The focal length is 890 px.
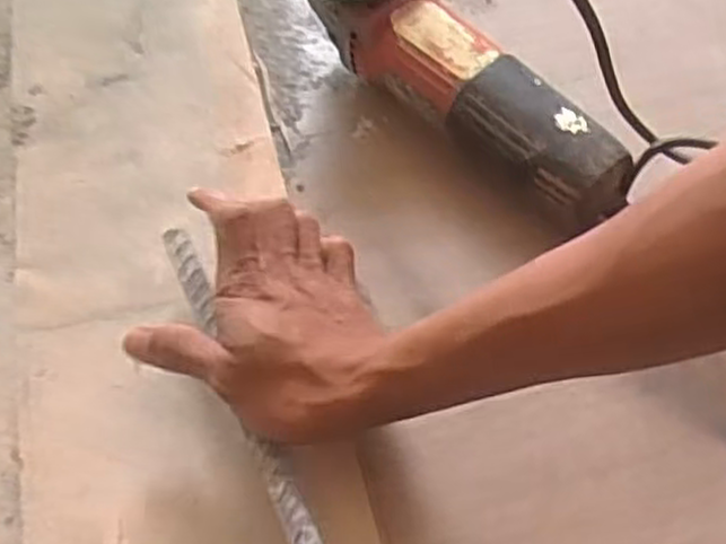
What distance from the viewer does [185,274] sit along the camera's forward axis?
0.468m

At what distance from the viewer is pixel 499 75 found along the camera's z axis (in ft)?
1.660

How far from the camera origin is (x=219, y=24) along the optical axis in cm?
60.8

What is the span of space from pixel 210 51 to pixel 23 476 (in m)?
0.284

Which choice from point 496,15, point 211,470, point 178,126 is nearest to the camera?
point 211,470

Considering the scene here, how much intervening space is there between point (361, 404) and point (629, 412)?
0.154m

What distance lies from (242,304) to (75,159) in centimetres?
19.5

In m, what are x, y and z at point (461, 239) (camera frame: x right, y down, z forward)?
(0.058, -0.019, 0.516)

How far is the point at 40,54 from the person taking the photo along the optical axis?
597 mm

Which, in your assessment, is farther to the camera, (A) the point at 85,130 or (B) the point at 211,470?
(A) the point at 85,130

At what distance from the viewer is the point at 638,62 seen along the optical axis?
1.933 ft

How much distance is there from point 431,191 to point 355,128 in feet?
0.246

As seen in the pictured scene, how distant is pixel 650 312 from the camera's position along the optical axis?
33.5 centimetres

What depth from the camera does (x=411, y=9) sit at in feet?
1.741

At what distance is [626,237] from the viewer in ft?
1.106

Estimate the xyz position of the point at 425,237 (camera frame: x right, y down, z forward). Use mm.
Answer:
(37, -21, 522)

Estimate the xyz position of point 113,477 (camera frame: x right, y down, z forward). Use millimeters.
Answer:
(-113, 93, 449)

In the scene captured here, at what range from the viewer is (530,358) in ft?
1.197

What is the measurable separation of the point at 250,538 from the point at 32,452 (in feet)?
0.374

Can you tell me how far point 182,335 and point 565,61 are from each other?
1.080 ft

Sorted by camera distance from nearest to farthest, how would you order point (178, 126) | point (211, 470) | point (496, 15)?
1. point (211, 470)
2. point (178, 126)
3. point (496, 15)

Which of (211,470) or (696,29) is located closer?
(211,470)
